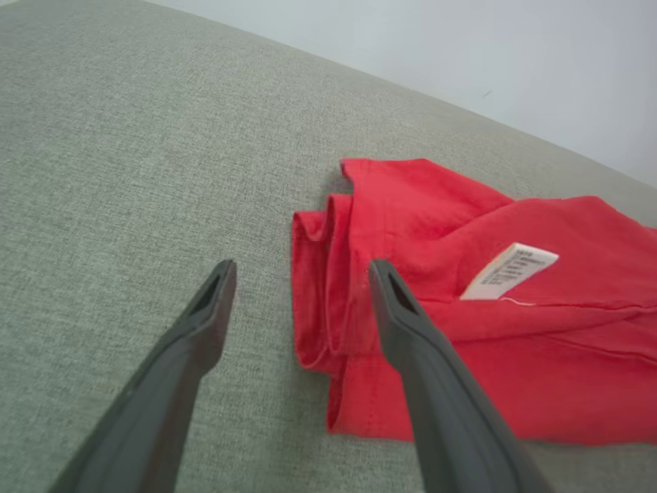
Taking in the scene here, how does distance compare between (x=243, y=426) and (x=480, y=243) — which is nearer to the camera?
(x=243, y=426)

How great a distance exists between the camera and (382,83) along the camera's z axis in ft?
1.128

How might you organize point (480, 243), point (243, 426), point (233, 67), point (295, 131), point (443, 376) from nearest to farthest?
point (443, 376)
point (243, 426)
point (480, 243)
point (295, 131)
point (233, 67)

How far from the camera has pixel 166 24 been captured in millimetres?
277

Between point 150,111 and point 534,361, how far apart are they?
0.238 metres

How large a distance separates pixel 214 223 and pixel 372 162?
10.2 cm

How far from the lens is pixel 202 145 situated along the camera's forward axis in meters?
0.176

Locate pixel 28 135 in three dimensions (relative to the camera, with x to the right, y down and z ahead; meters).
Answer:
(-0.143, -0.054, 0.143)

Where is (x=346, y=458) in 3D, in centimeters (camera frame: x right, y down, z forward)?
(0.6, 7.6, 11.5)

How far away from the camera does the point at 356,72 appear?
1.114 feet

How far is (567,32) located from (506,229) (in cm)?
50.5

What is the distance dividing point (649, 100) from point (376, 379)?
0.739 metres

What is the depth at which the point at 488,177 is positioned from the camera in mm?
266

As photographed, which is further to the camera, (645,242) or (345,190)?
(645,242)

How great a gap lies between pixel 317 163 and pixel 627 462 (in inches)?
8.54

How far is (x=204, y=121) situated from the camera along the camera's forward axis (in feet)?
0.622

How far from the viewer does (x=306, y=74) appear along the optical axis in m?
0.285

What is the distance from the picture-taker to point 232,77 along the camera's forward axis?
23.7cm

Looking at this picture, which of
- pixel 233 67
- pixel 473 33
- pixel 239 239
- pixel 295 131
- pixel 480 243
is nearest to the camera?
pixel 239 239

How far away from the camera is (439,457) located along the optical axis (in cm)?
6.3

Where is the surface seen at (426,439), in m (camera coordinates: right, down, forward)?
(0.020, 0.040, 0.068)

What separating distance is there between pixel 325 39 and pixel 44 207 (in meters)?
0.483

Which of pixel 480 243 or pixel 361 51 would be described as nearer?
pixel 480 243
